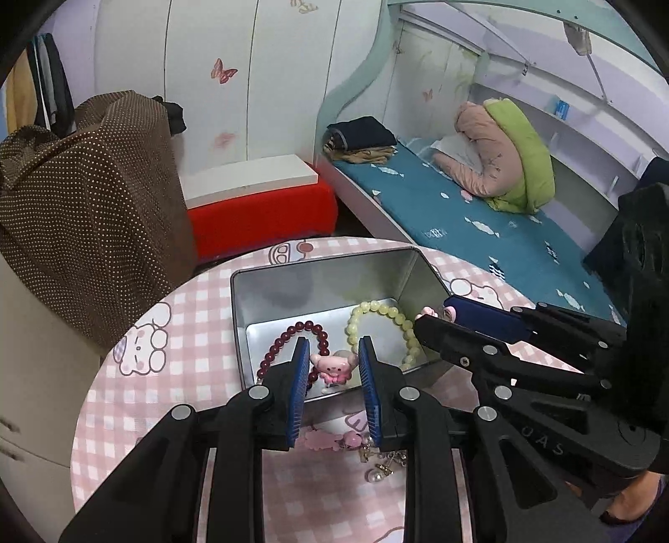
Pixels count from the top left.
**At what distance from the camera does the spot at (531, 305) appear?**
Maybe 26.8 cm.

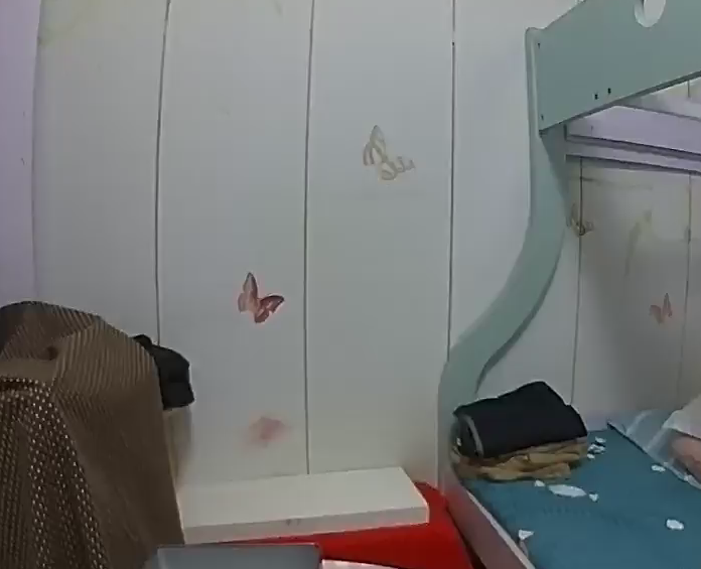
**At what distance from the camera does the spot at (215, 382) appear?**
Maybe 167.4 cm.

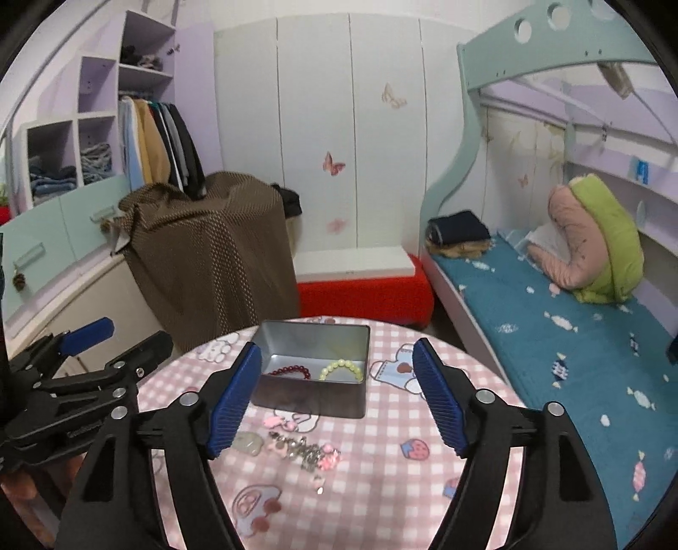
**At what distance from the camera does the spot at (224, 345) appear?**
Maybe 40.2 cm.

